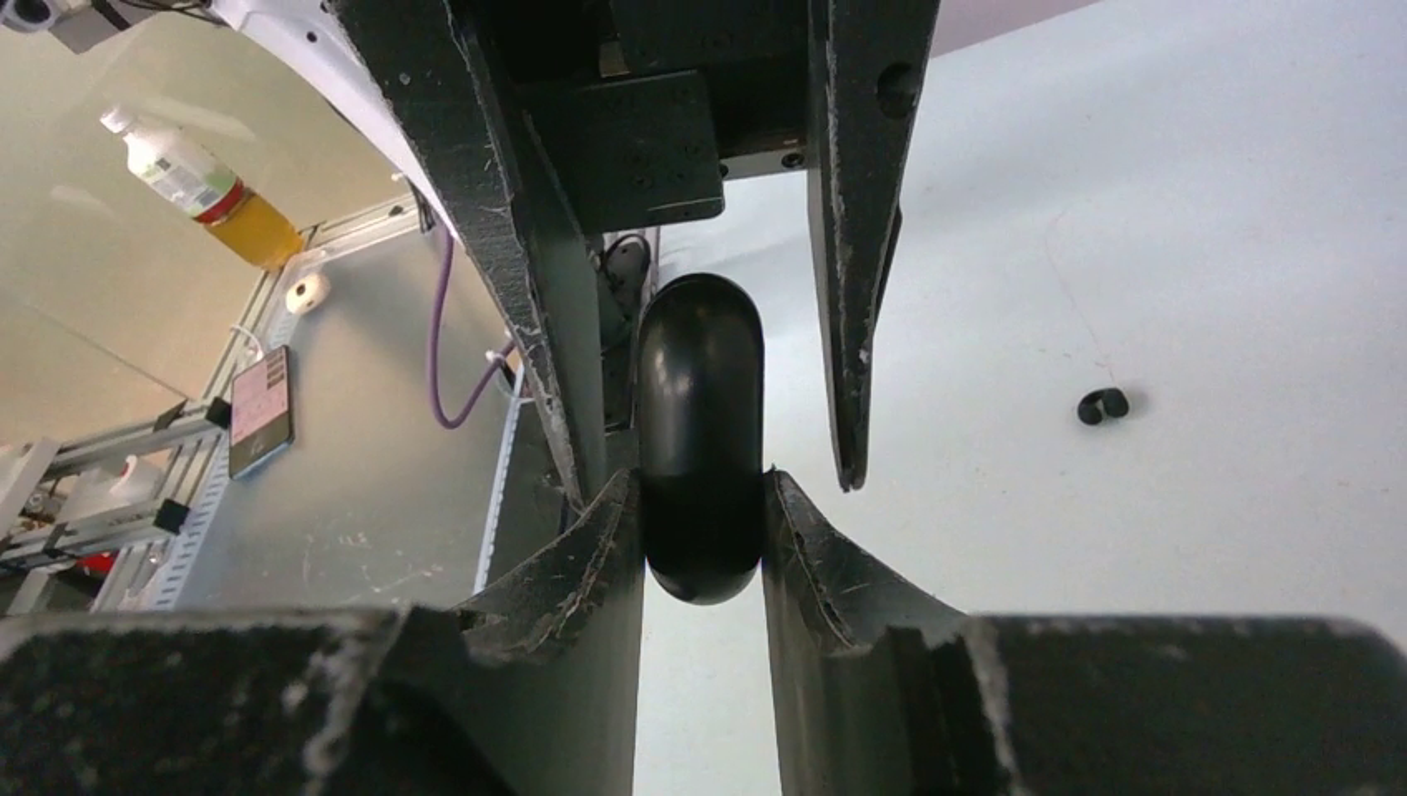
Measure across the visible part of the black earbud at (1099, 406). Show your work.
Physical size: about 2.8 cm
Edges: (1077, 413), (1127, 398)
Apparent size = sqrt((1127 - 1077)^2 + (413 - 398)^2) = 52 px
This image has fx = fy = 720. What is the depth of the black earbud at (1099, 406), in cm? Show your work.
Depth = focal length * physical size / apparent size = 720 * 2.8 / 52 = 38.8 cm
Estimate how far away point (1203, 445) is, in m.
0.386
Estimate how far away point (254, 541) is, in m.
0.641
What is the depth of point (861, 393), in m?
0.145
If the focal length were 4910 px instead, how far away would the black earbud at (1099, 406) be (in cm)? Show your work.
Depth = focal length * physical size / apparent size = 4910 * 2.8 / 52 = 264.4 cm
